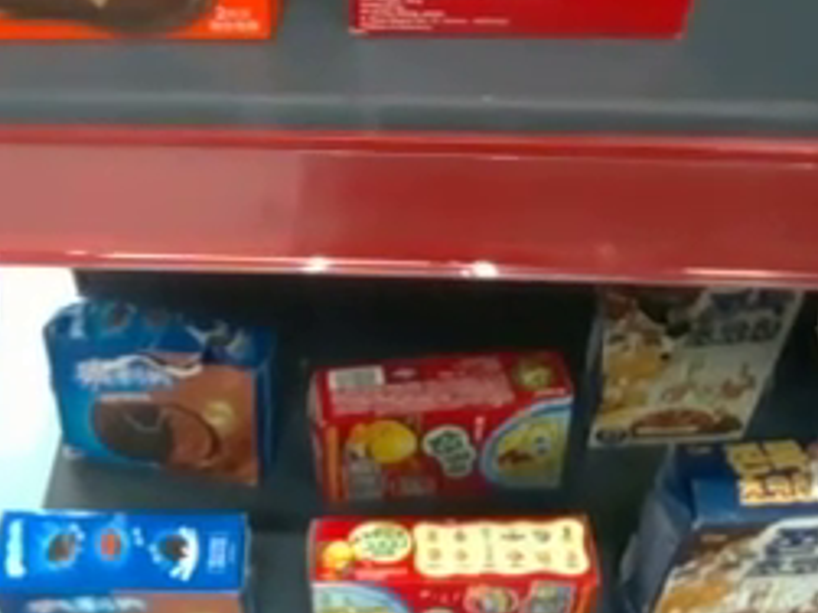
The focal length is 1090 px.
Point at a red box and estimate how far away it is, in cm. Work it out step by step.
Position in the image: (441, 425)
Edges: (314, 433), (568, 420)
Size in the image = √((568 − 314)² + (433 − 420)²) = 254 px
Actual size ≈ 13.7 cm
Depth = focal length × actual size ÷ size in the image = 1090 × 13.7 ÷ 254 = 58.8 cm
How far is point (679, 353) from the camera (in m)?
0.59
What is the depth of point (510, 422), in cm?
58.3
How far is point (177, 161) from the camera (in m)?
0.29
